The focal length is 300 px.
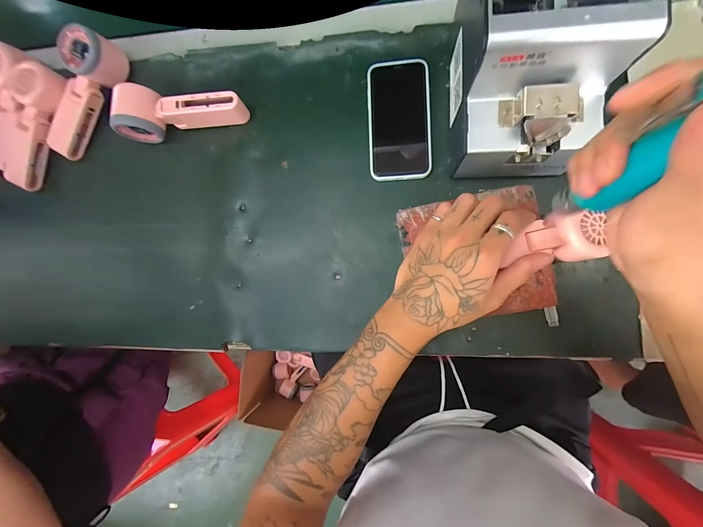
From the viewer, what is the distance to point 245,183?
15.82 inches

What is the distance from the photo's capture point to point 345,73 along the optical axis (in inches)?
15.38

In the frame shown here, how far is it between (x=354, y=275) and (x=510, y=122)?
23.3 centimetres

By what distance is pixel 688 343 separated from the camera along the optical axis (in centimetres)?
21.3

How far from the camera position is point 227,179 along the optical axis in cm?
40.1

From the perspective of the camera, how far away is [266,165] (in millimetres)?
404

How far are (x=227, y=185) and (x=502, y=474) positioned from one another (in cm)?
46.3

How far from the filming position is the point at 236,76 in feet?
1.344

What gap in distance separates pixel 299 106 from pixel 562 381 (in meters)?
0.559

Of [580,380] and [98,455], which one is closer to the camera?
[580,380]

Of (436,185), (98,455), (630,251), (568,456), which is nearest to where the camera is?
(630,251)

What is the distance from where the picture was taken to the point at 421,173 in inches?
14.72

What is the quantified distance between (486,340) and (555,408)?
220mm

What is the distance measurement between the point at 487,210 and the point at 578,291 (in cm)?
17.5

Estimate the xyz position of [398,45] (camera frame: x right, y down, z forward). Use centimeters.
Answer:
(5.9, -27.4, 38.2)

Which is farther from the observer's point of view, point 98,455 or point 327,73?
point 98,455

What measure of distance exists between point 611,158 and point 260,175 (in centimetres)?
35.7

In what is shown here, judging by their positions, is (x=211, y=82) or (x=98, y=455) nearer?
(x=211, y=82)

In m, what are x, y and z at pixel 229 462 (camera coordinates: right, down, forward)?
(-0.464, 0.757, 1.160)

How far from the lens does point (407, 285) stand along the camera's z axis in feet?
1.002

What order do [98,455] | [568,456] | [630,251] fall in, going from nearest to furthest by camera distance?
[630,251], [568,456], [98,455]

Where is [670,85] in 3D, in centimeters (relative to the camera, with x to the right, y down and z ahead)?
(16.1, -9.0, 15.3)

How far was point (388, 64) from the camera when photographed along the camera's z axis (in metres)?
0.378
